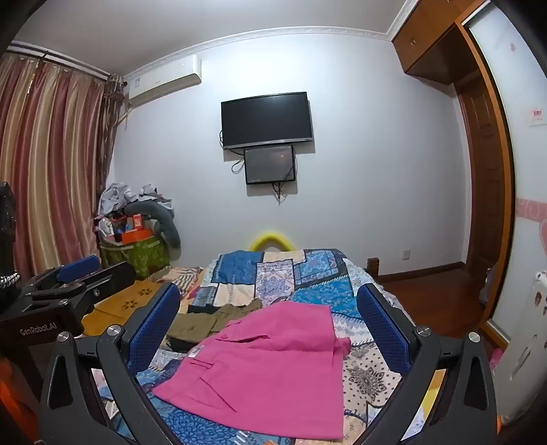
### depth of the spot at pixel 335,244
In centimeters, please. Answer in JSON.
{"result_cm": 175.9}

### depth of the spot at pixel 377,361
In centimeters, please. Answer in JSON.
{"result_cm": 37.3}

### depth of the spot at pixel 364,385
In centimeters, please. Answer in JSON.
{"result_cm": 30.9}

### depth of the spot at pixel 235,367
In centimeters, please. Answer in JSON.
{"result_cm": 33.8}

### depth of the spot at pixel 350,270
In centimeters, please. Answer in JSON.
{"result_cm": 81.1}

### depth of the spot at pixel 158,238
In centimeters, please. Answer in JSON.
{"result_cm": 177.9}

